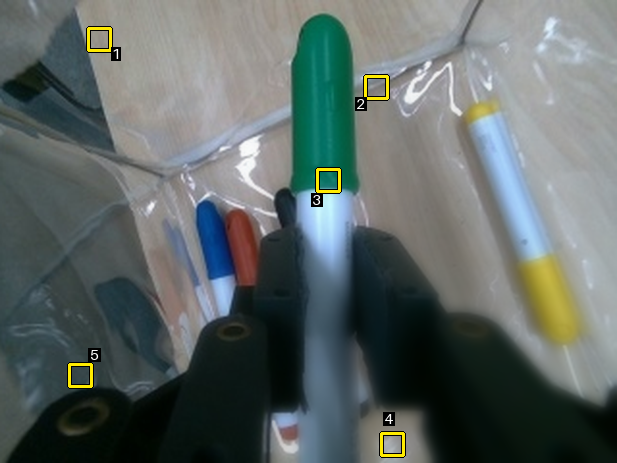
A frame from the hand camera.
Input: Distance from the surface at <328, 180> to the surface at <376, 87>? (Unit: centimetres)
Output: About 16.6cm, straight-line.
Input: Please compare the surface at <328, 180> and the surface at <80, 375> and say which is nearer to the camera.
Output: The surface at <328, 180> sits closer.
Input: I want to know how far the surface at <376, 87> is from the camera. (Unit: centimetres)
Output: The depth is 25.0cm.
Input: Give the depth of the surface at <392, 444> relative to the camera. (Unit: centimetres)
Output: Close to 23.8cm.
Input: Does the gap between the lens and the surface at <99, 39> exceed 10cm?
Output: Yes.
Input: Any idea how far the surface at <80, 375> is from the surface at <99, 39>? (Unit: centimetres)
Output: Looks like 21.7cm.
